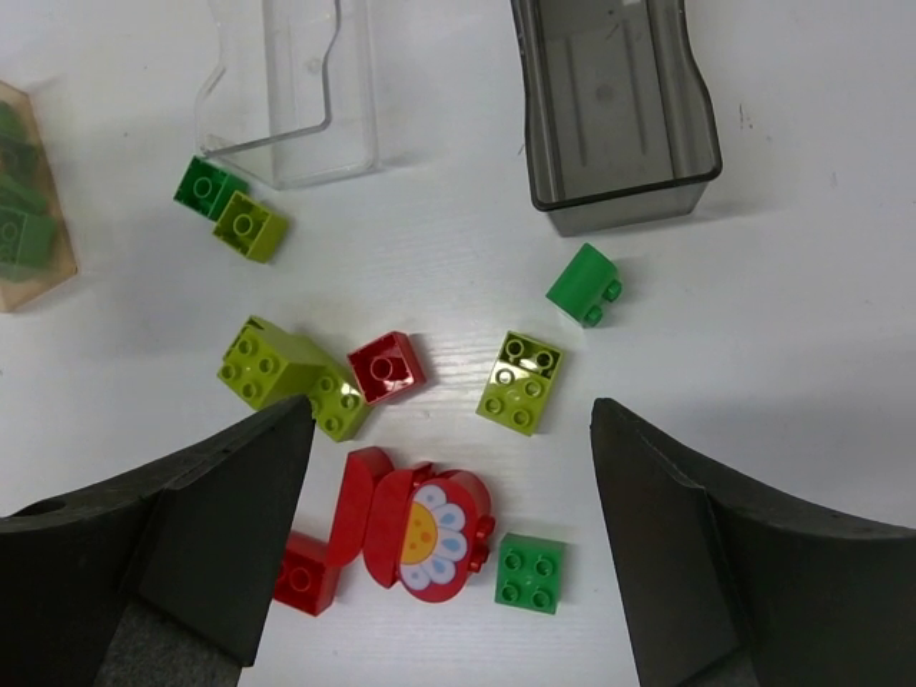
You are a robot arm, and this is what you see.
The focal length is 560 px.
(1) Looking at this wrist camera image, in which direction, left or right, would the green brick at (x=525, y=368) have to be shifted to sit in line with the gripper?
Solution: left
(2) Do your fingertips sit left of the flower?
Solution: no
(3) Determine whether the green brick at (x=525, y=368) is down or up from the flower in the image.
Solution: up
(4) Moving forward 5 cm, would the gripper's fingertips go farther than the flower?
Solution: yes
